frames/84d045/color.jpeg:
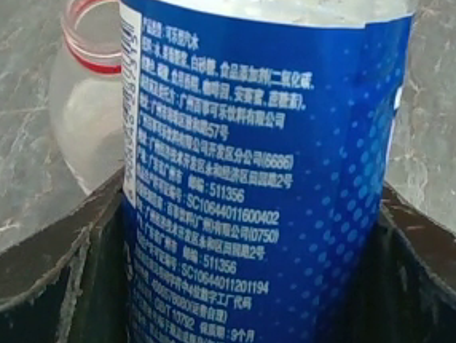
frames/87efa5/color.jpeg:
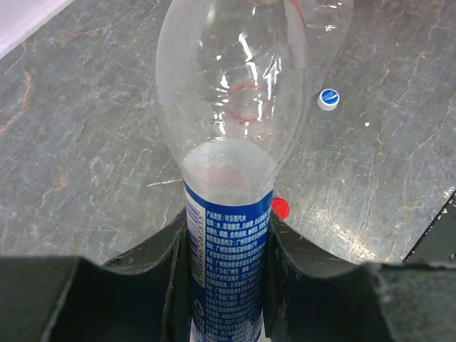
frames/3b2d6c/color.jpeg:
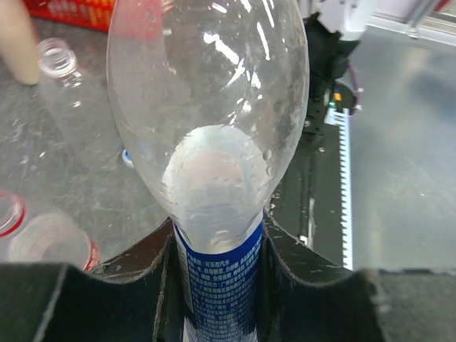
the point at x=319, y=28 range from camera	45 cm
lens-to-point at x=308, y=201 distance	48 cm
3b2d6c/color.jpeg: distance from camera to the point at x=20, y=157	45 cm
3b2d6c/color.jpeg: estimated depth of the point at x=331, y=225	47 cm
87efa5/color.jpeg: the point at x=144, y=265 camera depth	7 cm
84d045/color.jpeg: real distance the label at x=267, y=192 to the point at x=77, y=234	3 cm
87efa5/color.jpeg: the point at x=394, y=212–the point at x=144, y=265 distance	40 cm
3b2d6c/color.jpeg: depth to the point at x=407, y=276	3 cm
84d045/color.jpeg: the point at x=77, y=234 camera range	10 cm
